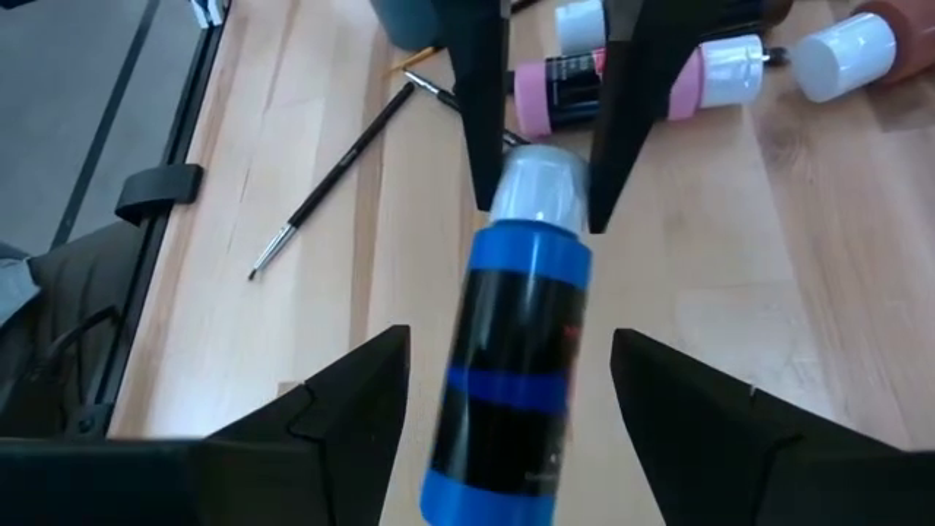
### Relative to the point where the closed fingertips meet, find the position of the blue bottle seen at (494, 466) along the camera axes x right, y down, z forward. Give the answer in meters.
(-0.004, 0.027, -0.003)

